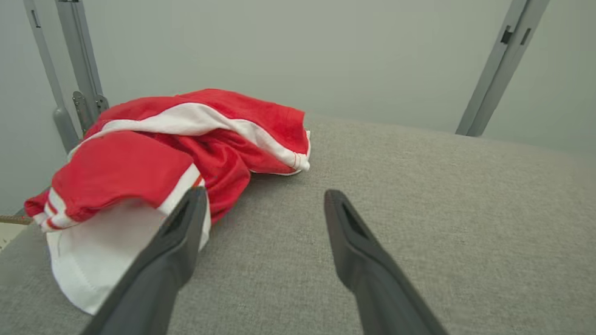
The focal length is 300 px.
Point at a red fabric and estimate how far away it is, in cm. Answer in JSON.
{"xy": [127, 163], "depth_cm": 18.9}
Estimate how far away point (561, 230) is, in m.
0.257
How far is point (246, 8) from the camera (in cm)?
59.6
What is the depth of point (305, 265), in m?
0.223
